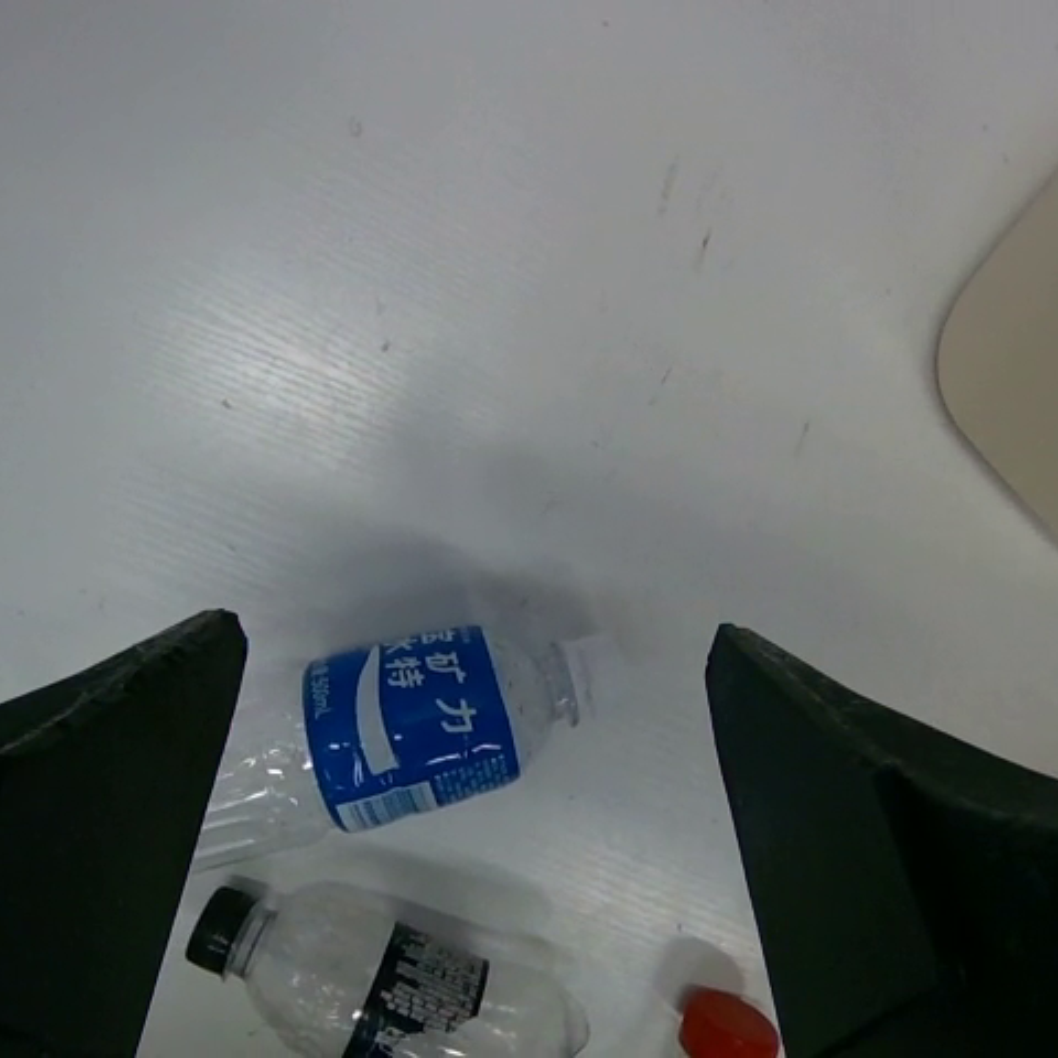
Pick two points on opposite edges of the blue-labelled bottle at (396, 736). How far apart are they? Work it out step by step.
Physical span: about 5.9 cm
Endpoints: (373, 646), (416, 812)
Span in pixels = sqrt((416 - 373)^2 + (812 - 646)^2) = 171 px
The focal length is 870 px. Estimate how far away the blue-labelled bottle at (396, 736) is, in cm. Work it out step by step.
Depth = focal length * physical span / span in pixels = 870 * 5.9 / 171 = 30.0 cm
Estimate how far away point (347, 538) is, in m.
0.340
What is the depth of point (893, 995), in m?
0.080
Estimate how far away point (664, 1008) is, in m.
0.382
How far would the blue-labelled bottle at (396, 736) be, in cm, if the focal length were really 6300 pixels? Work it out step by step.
Depth = focal length * physical span / span in pixels = 6300 * 5.9 / 171 = 217.4 cm
